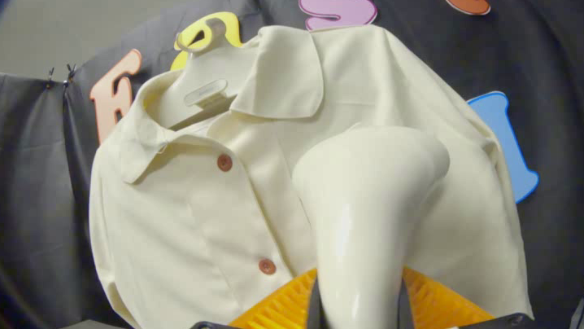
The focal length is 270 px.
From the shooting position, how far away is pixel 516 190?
1.363 feet

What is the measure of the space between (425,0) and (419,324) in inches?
28.34

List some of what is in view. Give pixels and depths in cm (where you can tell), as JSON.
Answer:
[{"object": "hanger", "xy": [205, 94]}, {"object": "steamer", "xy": [364, 218], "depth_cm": 11.0}]

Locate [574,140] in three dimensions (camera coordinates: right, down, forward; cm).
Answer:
(65.2, -6.0, 35.8)

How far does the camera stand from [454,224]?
0.158 metres

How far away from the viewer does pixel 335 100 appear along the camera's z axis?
0.198 meters

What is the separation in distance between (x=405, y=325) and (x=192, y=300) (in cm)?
17.6

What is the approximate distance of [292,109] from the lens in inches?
7.68

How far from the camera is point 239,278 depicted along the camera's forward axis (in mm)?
178

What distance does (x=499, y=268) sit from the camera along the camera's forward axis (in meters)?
0.141

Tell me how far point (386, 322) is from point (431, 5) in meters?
0.709

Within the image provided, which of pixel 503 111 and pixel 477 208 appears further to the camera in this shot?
pixel 503 111

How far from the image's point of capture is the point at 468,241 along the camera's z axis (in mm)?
154

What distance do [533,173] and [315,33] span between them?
0.559 meters

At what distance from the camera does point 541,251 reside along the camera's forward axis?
37.7 centimetres

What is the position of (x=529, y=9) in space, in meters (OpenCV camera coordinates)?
(0.623, -0.516, 0.392)

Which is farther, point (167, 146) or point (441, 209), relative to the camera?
point (167, 146)

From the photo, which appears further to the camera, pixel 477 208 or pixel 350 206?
pixel 477 208
